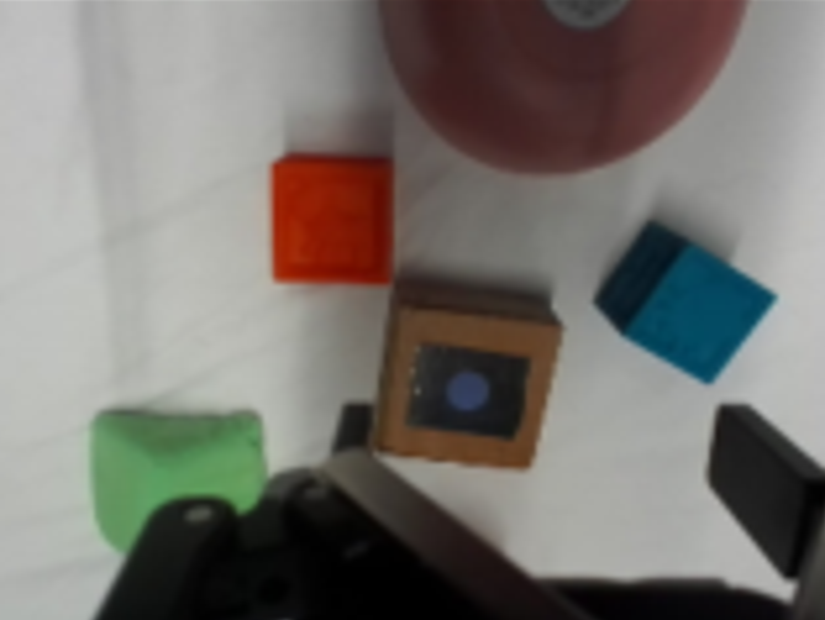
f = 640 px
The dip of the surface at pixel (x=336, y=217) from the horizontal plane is 5°.
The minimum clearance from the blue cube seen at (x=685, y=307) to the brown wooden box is 26 millimetres.
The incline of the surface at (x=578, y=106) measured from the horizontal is 15°.
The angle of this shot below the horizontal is 73°.
